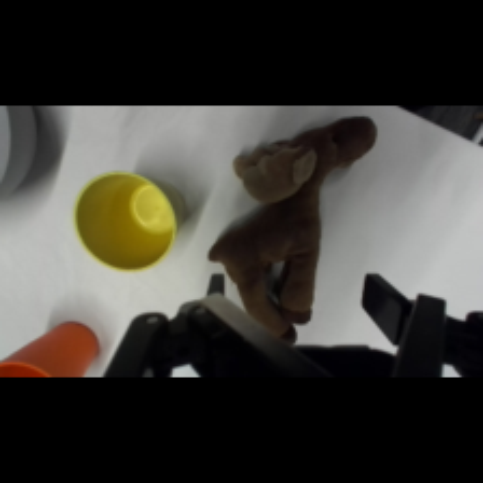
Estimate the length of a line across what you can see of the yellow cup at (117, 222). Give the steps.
Real size: about 9.2 cm
Edges: (76, 222), (175, 222)
Size in pixels = 175 - 76 = 99 px
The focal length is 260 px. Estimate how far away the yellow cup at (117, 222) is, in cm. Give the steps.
Depth = focal length * real size / size in pixels = 260 * 9.2 / 99 = 24.2 cm
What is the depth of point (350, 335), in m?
0.309
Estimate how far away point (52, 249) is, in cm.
28.3
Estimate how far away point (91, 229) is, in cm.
21.2
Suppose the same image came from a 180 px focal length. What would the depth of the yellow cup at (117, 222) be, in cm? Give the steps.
Depth = focal length * real size / size in pixels = 180 * 9.2 / 99 = 16.7 cm
